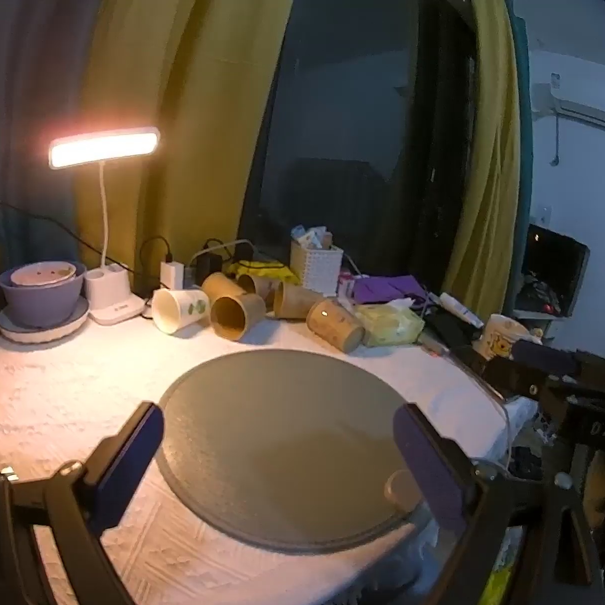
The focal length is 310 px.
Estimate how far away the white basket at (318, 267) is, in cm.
73.2
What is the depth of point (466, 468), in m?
0.07
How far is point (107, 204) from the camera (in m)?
0.45
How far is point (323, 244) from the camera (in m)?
0.69
